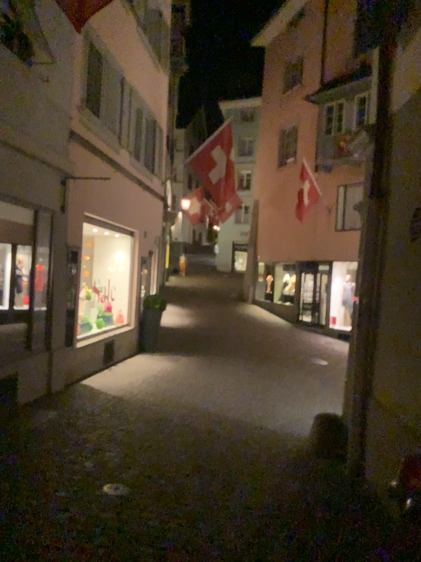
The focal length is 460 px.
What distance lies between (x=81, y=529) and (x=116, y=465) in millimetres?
1117

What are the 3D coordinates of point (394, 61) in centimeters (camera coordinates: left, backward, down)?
(-169, -419, -194)

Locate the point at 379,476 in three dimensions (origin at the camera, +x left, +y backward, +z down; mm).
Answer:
(-1312, -3551, 1556)

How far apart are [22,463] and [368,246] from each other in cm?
364

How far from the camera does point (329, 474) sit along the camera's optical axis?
4121 millimetres

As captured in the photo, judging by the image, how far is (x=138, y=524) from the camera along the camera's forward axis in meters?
3.04

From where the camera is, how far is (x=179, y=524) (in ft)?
10.1

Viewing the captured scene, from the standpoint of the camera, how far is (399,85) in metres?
4.18

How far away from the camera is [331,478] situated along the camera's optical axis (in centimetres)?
402

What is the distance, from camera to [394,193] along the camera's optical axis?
420 centimetres

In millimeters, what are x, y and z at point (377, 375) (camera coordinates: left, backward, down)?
(-1451, -3979, 870)

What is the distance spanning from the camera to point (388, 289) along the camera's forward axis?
415 cm

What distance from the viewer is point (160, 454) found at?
443 cm

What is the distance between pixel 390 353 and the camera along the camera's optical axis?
156 inches
